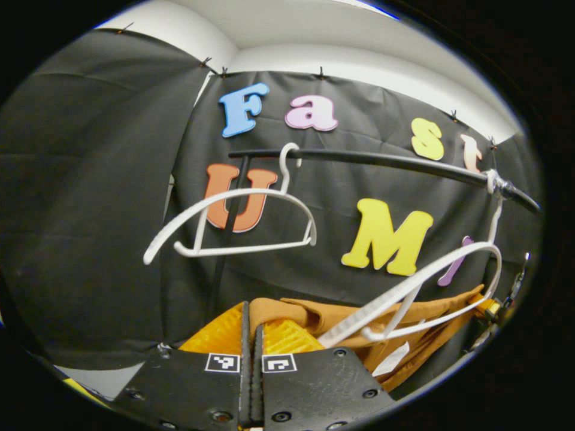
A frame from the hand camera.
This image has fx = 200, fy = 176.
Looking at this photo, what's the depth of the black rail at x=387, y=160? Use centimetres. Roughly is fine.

Depth: 19 cm.

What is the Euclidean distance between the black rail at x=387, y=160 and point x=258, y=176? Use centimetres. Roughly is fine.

approx 59 cm

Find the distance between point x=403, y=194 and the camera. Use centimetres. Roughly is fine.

Around 65 cm.

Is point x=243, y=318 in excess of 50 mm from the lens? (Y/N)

Y

